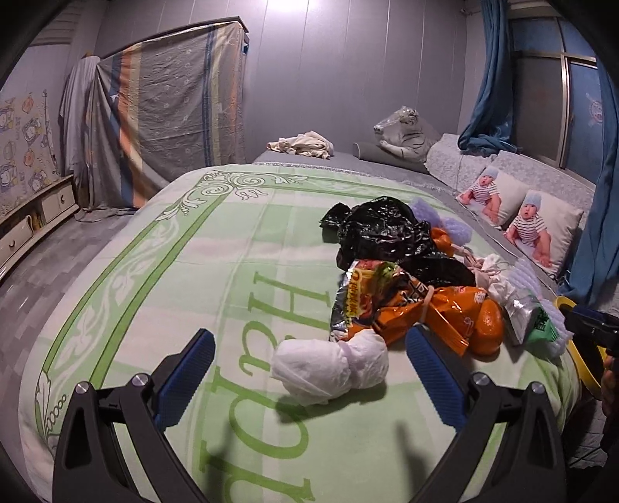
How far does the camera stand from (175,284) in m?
0.21

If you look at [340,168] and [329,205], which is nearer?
[329,205]

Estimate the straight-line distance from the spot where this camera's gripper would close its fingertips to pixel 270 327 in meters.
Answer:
0.07

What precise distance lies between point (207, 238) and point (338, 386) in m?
0.25

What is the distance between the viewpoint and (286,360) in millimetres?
126

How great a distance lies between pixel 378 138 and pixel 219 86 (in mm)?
1436

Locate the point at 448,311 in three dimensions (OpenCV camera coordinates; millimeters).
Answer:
(106, 36, 157)

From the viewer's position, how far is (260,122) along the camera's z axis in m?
1.94

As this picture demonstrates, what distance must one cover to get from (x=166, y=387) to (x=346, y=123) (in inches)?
93.97

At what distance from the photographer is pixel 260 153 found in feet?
6.85

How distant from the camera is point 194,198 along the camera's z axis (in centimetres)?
40.0

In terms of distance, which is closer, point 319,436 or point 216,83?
point 319,436

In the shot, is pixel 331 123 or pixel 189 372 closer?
pixel 189 372

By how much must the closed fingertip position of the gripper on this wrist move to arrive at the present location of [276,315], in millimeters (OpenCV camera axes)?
(-28, 10, 69)

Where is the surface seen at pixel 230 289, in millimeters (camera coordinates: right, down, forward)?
(-76, 25, 219)

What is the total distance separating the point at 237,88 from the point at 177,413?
201.6cm

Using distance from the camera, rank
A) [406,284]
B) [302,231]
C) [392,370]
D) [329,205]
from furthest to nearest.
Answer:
1. [329,205]
2. [302,231]
3. [406,284]
4. [392,370]

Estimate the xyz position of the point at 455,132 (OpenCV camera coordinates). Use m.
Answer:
(1.612, -1.449, 1.964)

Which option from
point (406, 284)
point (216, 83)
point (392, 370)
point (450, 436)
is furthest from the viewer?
point (216, 83)

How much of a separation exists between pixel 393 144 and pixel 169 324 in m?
2.26

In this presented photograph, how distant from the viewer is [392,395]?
0.14 metres

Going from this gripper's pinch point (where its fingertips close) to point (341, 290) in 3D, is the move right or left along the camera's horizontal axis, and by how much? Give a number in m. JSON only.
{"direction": "right", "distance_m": 0.026}

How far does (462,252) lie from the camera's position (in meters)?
0.26

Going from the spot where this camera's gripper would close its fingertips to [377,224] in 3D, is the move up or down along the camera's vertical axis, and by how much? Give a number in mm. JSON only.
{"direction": "up", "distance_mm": 74}

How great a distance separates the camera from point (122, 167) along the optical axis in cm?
152.4

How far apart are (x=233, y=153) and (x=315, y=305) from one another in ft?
5.98

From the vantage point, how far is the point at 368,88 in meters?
1.77
